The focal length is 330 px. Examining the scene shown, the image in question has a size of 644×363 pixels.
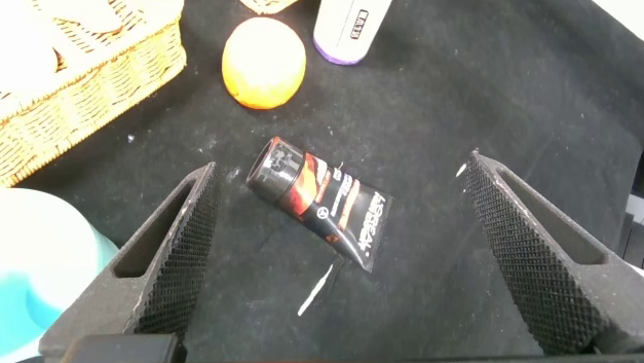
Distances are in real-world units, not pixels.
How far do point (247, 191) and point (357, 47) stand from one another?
19.1cm

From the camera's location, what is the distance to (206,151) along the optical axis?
0.287 meters

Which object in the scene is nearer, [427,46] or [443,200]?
[443,200]

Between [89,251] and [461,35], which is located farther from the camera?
[461,35]

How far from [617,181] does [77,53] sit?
0.609 m

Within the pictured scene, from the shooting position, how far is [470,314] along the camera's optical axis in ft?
0.981

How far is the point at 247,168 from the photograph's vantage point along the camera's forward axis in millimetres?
291

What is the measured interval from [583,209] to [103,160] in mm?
500

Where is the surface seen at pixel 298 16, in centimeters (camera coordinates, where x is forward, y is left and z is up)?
(37.8, 2.7, 18.8)

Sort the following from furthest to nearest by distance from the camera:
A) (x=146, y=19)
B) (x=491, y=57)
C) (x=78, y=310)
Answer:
(x=491, y=57), (x=146, y=19), (x=78, y=310)

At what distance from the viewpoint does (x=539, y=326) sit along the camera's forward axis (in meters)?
0.083

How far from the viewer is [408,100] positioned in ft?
1.234

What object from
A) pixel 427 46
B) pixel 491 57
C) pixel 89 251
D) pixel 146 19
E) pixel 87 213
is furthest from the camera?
pixel 491 57

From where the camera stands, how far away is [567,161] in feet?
1.350

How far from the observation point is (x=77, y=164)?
9.97 inches

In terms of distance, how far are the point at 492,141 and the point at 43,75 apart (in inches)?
17.31

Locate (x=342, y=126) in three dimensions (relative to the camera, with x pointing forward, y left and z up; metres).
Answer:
(0.337, -0.021, 0.055)

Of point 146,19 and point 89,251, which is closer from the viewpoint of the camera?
point 89,251

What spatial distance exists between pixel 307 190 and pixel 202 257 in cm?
15.8

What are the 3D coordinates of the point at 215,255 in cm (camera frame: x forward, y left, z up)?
(25.6, 8.3, -5.7)

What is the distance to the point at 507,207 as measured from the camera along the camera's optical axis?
0.311ft

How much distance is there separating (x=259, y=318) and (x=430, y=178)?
0.214 meters

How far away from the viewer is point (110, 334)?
0.062 metres
